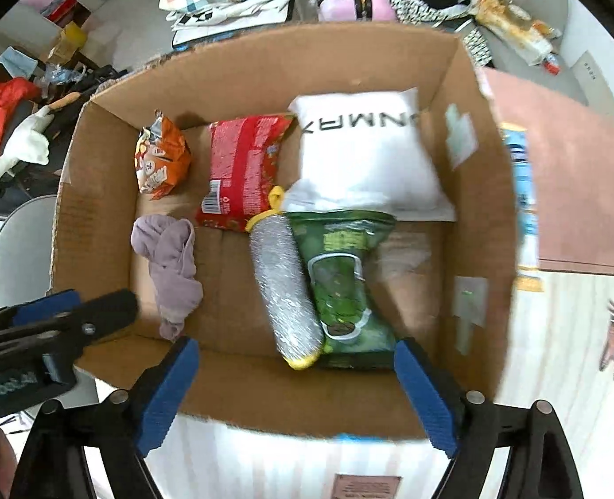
Find the distance between the spot at (293, 311) and the silver-and-yellow scrubber located at (284, 284). About 2.0 cm
Point to a red packet, then give the depth in cm. (244, 172), 21.1 cm
Point to an orange snack bag, then give the depth in cm. (161, 159), 20.8 cm
Find a cardboard box. Give the pixel, then the depth in cm. (90, 212), 20.2 cm
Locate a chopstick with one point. Not in the image
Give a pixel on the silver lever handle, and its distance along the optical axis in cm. Not in view
